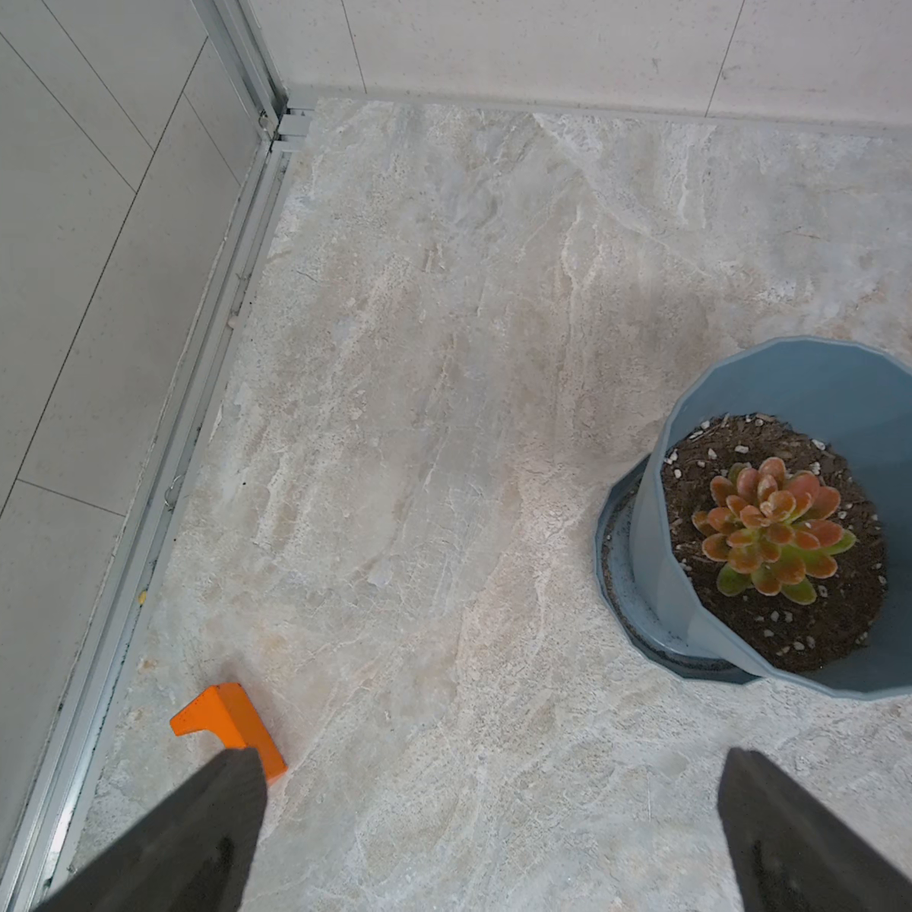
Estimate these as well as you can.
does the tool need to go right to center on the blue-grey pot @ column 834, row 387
Yes.
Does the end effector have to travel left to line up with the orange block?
Yes.
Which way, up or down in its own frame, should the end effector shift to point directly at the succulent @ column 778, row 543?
down
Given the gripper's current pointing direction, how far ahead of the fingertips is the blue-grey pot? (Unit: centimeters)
17.2
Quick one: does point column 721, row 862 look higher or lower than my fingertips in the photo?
Lower.
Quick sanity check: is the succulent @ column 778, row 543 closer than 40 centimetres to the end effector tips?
Yes.
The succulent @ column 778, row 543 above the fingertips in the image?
Yes.
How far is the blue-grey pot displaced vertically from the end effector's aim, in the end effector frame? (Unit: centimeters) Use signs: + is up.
1.5
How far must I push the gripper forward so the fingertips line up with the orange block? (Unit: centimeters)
13.4
